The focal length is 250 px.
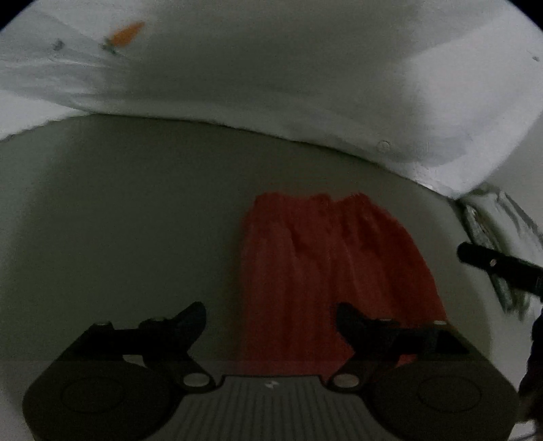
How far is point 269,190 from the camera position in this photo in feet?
1.020

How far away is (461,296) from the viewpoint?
31.3 cm

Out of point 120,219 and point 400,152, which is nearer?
point 120,219

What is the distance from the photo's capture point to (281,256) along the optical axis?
0.814 ft

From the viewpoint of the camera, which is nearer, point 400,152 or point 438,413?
point 438,413

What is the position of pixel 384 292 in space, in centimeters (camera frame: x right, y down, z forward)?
(12.8, 6.1, 27.2)

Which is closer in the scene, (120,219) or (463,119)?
(120,219)

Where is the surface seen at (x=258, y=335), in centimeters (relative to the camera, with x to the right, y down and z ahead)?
(-1.3, 8.0, 20.4)

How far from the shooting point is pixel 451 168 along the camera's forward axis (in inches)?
16.41

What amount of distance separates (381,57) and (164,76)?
1.023ft

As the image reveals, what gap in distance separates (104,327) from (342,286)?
22.3 cm

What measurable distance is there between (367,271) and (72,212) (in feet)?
1.141

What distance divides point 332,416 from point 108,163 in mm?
345

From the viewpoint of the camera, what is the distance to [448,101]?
303mm

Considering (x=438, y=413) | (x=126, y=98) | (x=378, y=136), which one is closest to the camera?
(x=438, y=413)

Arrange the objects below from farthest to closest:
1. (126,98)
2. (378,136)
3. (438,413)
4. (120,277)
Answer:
(378,136) → (126,98) → (120,277) → (438,413)

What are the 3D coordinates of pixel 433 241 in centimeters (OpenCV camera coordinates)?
(26.4, 0.2, 36.0)

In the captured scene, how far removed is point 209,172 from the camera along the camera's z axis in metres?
0.302

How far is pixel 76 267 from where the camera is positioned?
7.49 inches

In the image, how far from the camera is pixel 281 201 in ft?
0.960

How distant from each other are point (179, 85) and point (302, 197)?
248mm

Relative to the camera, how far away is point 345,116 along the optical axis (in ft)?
1.186

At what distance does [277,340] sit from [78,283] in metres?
0.192
